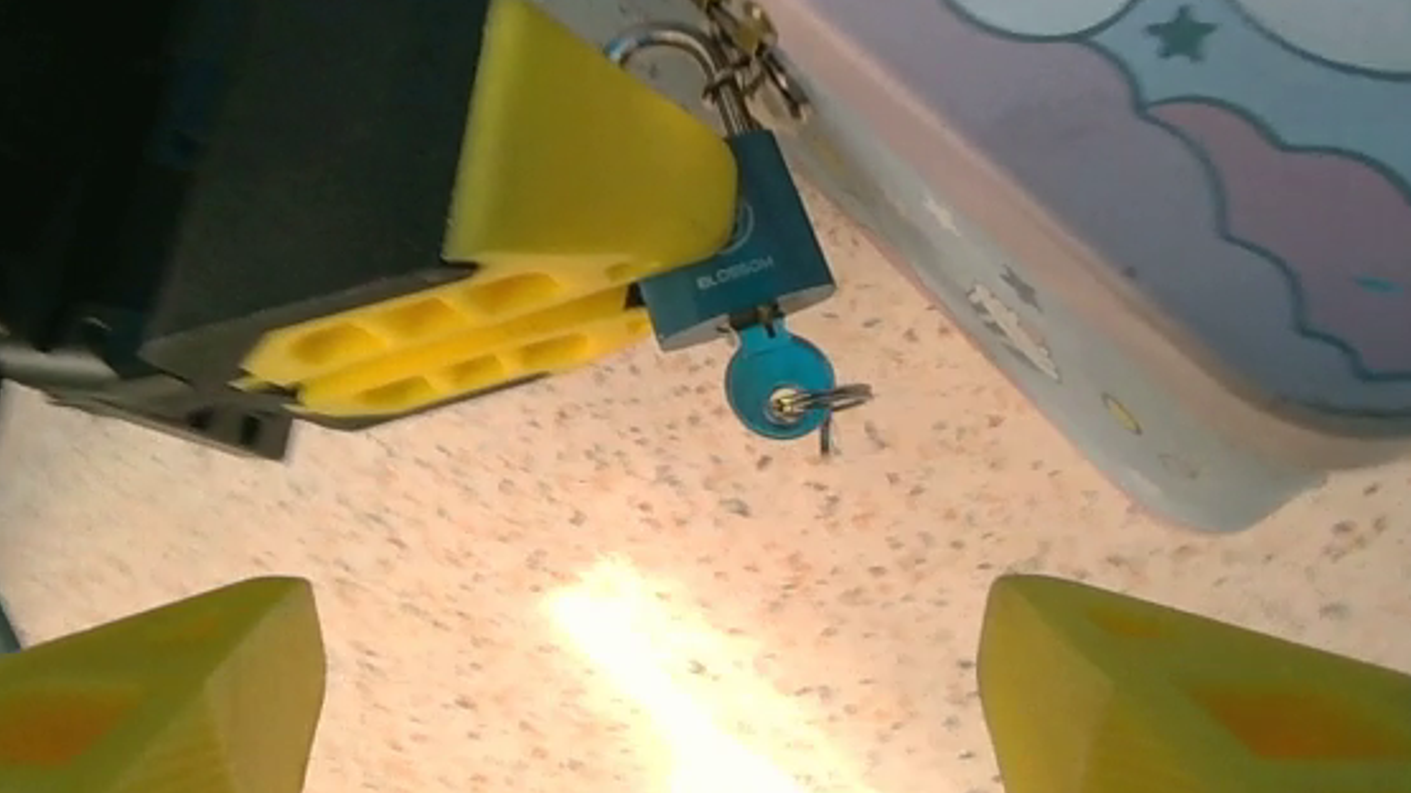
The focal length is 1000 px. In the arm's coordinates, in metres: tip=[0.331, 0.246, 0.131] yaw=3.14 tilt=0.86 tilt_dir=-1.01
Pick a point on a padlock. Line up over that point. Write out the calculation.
Padlock: pixel (769, 273)
Going straight down, the gripper lands at: (975, 555)
Gap right in the picture ≈ 0.000 m
Gap up in the picture ≈ 0.040 m
Picture right, in the arm's axes = (cos(yaw), sin(yaw)) = (cos(3.14), sin(3.14)) = (-1.000, 0.002)
Picture up, in the arm's axes = (-sin(yaw), cos(yaw)) = (-0.002, -1.000)
Move = gap right × picture right + gap up × picture up = 0.000 × (-1.000, 0.002) + 0.040 × (-0.002, -1.000) = (0.000, -0.040) m
New position = tip + move = (0.331, 0.246) + (0.000, -0.040) = (0.331, 0.206) m
Length of the move = √(0.000² + (-0.040)²) = 0.040 m
Lined up already (within 0.02 m)? 0.040 ≥ 0.02, so no
